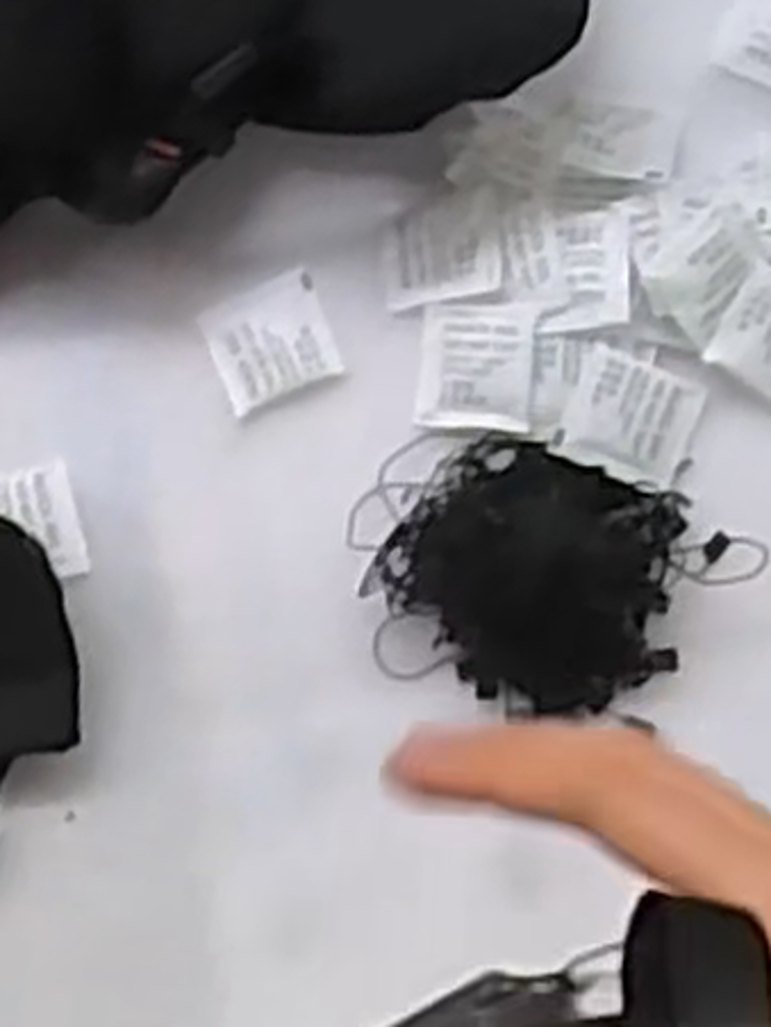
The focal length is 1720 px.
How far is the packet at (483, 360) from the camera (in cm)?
57.2
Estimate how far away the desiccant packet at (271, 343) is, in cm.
58.1
